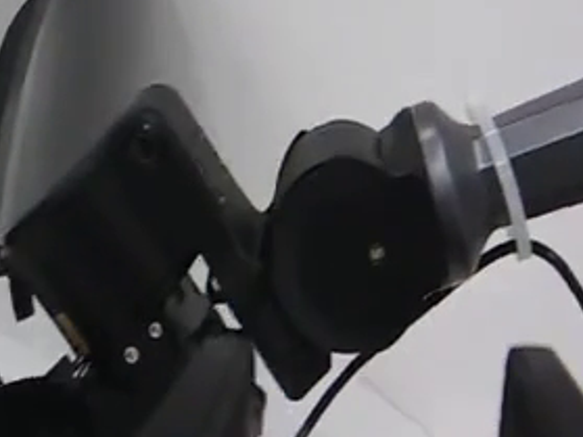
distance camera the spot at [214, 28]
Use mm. 808 mm.
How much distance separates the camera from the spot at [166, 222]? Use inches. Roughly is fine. 12 in.
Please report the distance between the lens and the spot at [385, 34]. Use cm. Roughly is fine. 71 cm.
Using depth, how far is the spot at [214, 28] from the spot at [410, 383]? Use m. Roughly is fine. 0.31 m.
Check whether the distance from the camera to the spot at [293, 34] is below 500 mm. No.
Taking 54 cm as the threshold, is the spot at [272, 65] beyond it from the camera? Yes.
